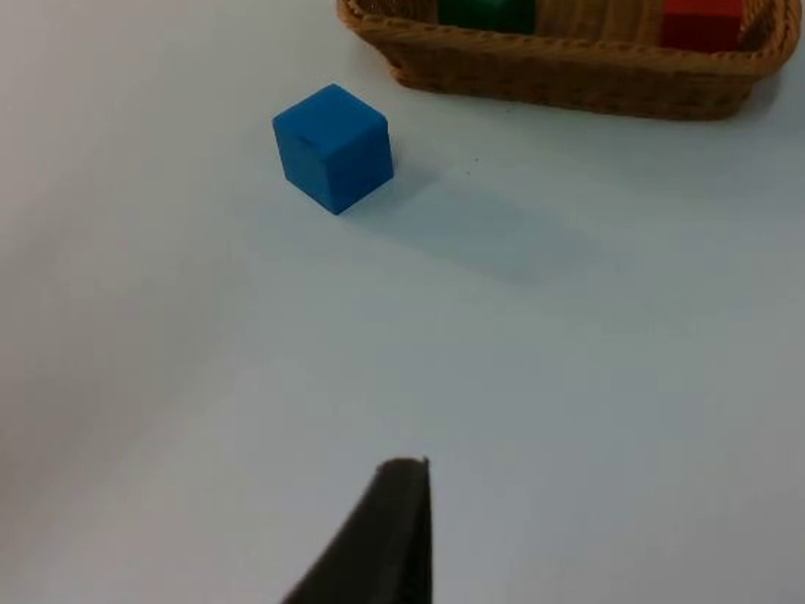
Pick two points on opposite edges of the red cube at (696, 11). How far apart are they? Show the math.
True size ~ 4.7 cm
Edges: (664, 8), (740, 16)
Size in the image = sqrt((740 - 664)**2 + (16 - 8)**2) = 76 px
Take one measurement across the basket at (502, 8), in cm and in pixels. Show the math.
True size ~ 29.2 cm
Edges: (338, 8), (799, 8)
Size in the image = 799 - 338 = 461 px
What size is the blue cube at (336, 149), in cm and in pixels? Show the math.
True size ~ 6.7 cm
Edges: (304, 101), (366, 194)
Size in the image = sqrt((366 - 304)**2 + (194 - 101)**2) = 112 px
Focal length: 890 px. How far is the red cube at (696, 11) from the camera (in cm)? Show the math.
Depth = focal length * true size / size in the image = 890 * 4.7 / 76 = 55.0 cm
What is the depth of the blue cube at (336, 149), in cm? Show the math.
Depth = focal length * true size / size in the image = 890 * 6.7 / 112 = 53.2 cm
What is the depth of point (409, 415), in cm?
45.4
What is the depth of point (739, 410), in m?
0.452
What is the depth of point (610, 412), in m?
0.453
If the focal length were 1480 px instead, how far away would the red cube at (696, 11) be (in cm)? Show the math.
Depth = focal length * true size / size in the image = 1480 * 4.7 / 76 = 91.5 cm
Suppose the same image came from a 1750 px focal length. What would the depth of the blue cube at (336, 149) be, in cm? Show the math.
Depth = focal length * true size / size in the image = 1750 * 6.7 / 112 = 104.7 cm
